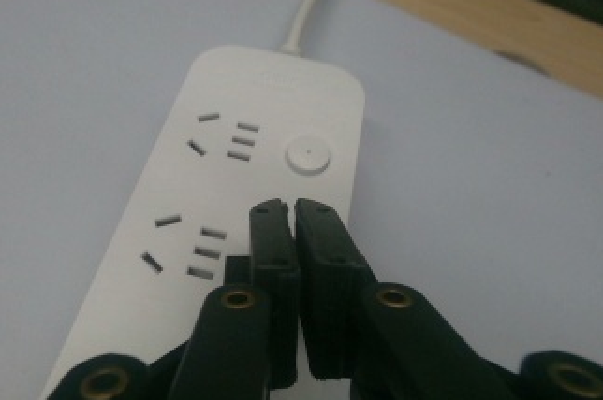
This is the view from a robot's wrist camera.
What depth would a depth sensor at the camera report for the round button? Answer: around 135 millimetres
The round button width? Answer: around 14 millimetres
